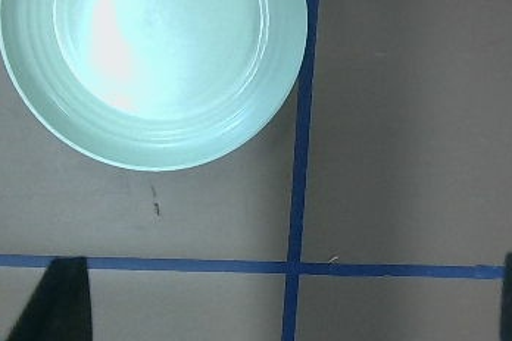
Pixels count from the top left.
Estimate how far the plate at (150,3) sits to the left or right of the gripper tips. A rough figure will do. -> left: 8 centimeters
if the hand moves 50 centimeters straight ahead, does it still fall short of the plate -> no
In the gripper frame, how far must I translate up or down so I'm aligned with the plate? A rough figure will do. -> up: 4 centimeters
